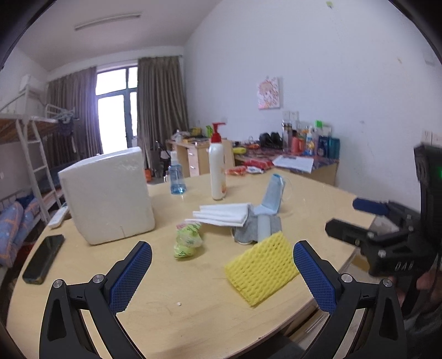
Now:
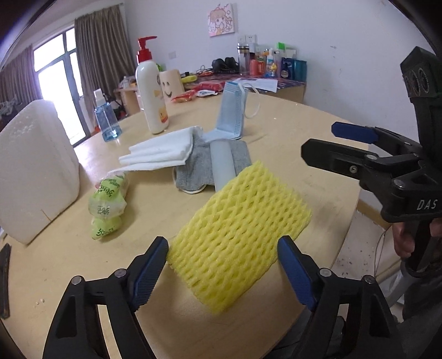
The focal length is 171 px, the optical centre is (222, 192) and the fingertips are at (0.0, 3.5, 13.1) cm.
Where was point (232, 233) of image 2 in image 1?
[263, 266]
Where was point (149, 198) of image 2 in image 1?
[214, 242]
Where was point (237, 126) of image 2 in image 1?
[275, 206]
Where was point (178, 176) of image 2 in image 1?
[236, 233]
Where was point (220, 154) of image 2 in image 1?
[263, 223]
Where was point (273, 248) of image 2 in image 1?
[287, 276]
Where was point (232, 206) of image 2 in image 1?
[265, 252]
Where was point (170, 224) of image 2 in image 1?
[228, 258]
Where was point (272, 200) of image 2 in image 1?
[285, 253]
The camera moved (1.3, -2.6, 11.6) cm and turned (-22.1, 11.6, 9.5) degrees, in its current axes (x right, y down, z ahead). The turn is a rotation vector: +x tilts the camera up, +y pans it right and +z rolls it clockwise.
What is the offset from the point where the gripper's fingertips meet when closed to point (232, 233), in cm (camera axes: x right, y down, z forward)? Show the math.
In image 1: (263, 266)
Lens distortion: too large to triangulate
Depth by eye ≈ 11.4 cm
Right of the camera = (x − centre x) × depth / focal length = (232 − 222) × 11.4 / 171 = 0.7 cm
Down from the camera = (y − centre y) × depth / focal length = (233 − 192) × 11.4 / 171 = 2.7 cm
Offset = (right, down, depth) − fingertips = (0.7, 2.7, 11.4) − (0.0, 3.5, 13.1) = (0.7, -0.8, -1.7) cm
Would the fingertips close on that exact spot? maybe
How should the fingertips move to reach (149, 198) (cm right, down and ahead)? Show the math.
In image 1: (214, 242)
Lens distortion: too large to triangulate
Depth by eye ≈ 17.4 cm
Right of the camera ≈ -7.9 cm
Down from the camera ≈ 0.7 cm
Offset = (right, down, depth) − fingertips = (-7.9, 0.7, 17.4) − (0.0, 3.5, 13.1) = (-7.9, -2.8, 4.3) cm
Would the fingertips close on that exact spot? no
